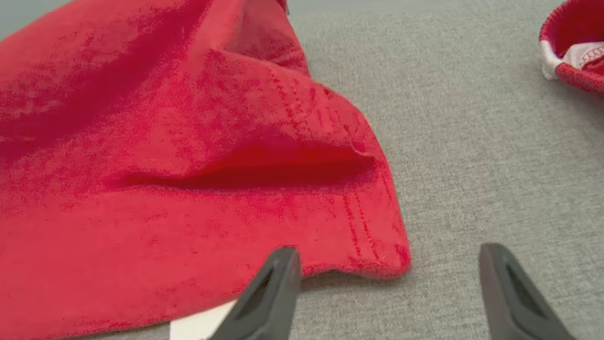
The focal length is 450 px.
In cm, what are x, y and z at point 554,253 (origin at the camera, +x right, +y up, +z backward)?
(8.5, -2.8, -14.1)

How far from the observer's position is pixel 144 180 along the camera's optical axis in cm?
20.1

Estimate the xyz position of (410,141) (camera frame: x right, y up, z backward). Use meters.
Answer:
(0.049, 0.013, -0.202)

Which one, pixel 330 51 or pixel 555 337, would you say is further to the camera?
pixel 330 51

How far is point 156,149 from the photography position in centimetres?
20.1

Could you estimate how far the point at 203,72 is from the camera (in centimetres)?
18.5

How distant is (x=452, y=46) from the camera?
0.26 metres

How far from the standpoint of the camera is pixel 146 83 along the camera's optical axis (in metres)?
0.21

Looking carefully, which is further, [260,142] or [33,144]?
[33,144]

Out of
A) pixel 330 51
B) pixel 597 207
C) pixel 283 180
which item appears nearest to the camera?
pixel 597 207

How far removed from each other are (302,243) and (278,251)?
59mm

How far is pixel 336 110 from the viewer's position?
0.17 m

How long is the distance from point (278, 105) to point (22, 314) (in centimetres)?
11.7

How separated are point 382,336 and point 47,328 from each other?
116 mm

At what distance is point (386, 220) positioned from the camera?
16.2 cm

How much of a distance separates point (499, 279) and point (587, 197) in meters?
0.10

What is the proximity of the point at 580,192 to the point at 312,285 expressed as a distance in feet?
0.35

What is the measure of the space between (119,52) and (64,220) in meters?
0.07

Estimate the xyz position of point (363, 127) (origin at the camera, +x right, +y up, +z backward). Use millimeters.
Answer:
(25, 17, -180)

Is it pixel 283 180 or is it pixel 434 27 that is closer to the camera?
pixel 283 180

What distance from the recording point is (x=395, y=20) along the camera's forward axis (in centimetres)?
31.6

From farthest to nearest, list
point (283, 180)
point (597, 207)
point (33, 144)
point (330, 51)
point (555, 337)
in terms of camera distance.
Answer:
1. point (330, 51)
2. point (33, 144)
3. point (283, 180)
4. point (597, 207)
5. point (555, 337)

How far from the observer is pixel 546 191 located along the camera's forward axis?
16.1cm
